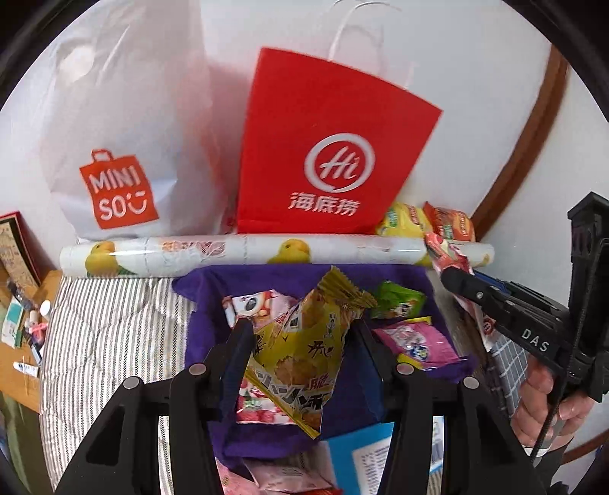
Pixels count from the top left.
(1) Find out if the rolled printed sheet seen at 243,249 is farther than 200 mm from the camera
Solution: Yes.
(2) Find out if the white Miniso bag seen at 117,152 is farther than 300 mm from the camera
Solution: No.
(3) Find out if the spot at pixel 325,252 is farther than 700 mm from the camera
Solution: No.
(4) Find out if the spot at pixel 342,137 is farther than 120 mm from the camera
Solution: Yes.
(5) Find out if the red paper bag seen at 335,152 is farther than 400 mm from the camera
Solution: No.
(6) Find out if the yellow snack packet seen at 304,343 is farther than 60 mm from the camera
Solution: Yes.
